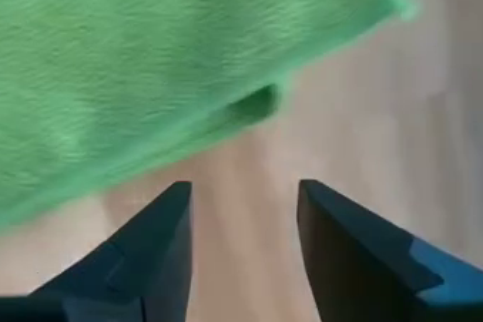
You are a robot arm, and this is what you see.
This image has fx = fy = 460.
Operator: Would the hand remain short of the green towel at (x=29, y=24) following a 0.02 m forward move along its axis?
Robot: Yes.
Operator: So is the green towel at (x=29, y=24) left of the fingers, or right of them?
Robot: left
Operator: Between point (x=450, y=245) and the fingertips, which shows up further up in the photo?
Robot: The fingertips.
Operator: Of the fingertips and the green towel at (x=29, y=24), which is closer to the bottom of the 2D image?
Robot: The fingertips.
